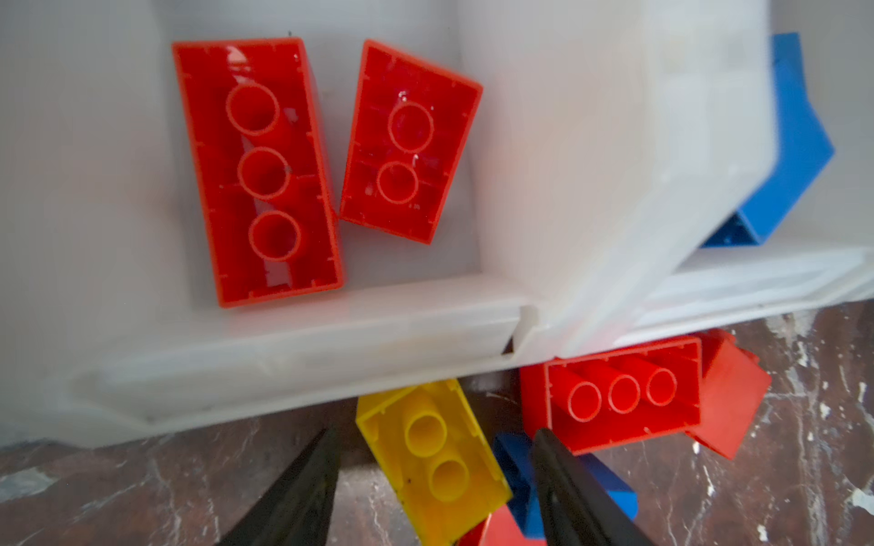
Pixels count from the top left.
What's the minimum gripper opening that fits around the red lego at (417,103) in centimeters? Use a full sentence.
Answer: To grasp the red lego at (417,103), the gripper must open about 3.2 cm.
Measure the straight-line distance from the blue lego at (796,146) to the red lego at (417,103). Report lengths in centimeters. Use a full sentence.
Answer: A straight line from the blue lego at (796,146) to the red lego at (417,103) would be 10.7 cm long.
